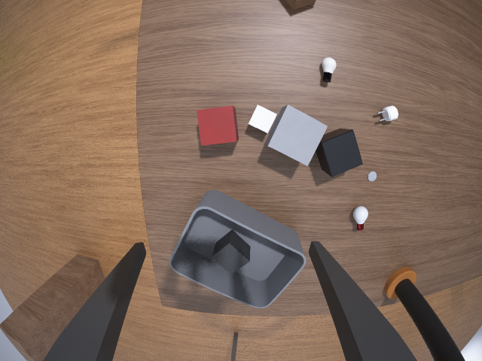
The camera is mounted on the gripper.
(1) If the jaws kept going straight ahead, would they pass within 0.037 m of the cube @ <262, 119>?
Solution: no
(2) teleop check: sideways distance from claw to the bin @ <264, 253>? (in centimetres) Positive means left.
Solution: -7.0
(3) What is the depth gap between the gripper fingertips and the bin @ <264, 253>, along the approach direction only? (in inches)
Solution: 8.6
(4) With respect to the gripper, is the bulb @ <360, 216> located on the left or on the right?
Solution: right
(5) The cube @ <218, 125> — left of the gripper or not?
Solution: yes
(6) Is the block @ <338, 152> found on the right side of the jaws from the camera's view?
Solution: yes
